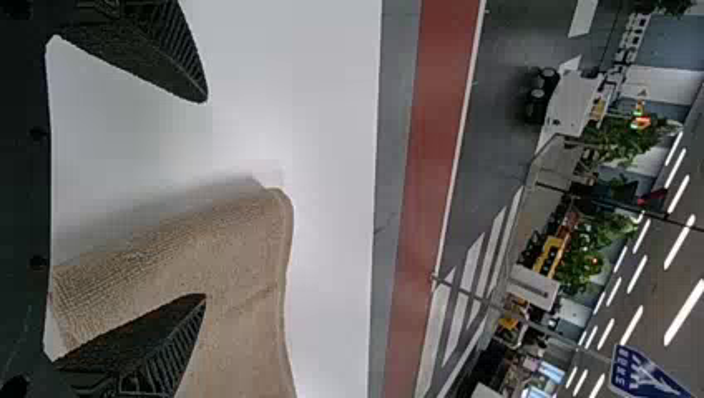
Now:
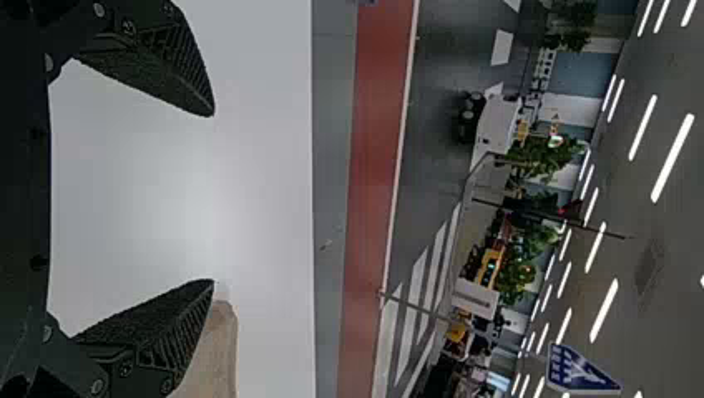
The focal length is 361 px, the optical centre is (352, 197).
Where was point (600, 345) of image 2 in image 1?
[674, 350]
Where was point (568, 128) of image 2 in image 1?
[657, 106]
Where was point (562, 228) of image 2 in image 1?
[638, 217]
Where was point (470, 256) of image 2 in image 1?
[530, 242]
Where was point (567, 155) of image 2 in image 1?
[652, 137]
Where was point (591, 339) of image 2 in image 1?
[665, 342]
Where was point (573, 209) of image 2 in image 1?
[655, 199]
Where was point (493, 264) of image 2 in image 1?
[555, 252]
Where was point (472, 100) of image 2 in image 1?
[544, 77]
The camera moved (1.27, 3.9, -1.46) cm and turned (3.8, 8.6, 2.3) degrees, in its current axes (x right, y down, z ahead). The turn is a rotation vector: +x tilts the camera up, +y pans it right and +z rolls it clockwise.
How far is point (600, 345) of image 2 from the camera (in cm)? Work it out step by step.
In image 1: (674, 350)
Lens distortion: small
With the camera's turn undone = (674, 350) rotated by (-3.8, -8.6, -2.3) degrees = (600, 349)
Parallax in y = 349 - 345 = 4 px, too small to triangulate
Depth by eye: about 586.0 cm
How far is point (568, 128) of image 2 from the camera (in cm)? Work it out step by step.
In image 1: (657, 106)
Lens distortion: small
With the camera's turn undone = (657, 106) rotated by (-3.8, -8.6, -2.3) degrees = (568, 129)
Parallax in y = 129 - 128 = 1 px, too small to triangulate
Depth by eye: about 1380.5 cm
